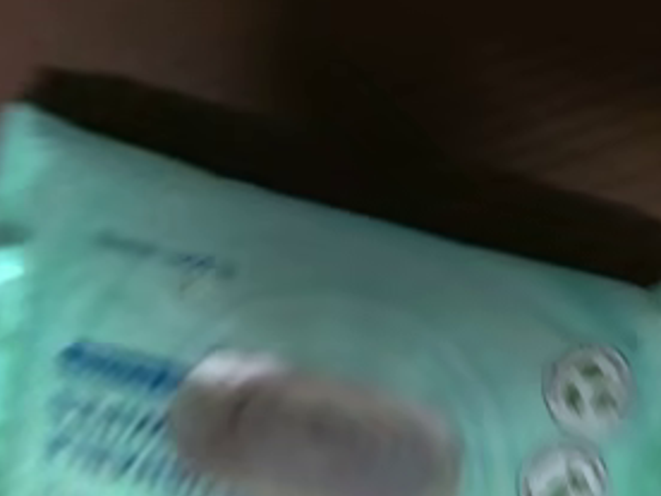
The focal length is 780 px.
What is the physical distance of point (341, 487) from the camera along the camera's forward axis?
0.114m

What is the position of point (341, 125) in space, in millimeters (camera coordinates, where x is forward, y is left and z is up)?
(136, -2, 21)

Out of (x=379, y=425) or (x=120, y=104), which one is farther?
(x=120, y=104)

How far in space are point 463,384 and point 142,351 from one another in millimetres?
49

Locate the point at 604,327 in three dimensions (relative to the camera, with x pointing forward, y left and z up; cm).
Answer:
(11.8, -4.2, -1.2)

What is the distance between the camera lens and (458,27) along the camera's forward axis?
0.431 feet

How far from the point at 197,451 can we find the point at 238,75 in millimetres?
64

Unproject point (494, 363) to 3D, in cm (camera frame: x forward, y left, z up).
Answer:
(11.7, -2.5, -1.8)

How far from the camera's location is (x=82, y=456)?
0.113 meters

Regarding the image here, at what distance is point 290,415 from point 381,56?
0.062 metres

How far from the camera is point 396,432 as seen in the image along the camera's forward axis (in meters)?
0.116

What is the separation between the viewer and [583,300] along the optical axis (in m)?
0.120

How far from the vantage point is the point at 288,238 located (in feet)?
0.392

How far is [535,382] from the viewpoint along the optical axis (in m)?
0.117

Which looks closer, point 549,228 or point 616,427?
point 616,427

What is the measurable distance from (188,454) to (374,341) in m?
0.033

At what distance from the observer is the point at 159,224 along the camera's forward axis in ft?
0.393

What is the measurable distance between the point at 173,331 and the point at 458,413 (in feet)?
0.147

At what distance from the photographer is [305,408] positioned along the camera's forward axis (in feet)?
0.380

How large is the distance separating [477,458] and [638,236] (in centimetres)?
5.1
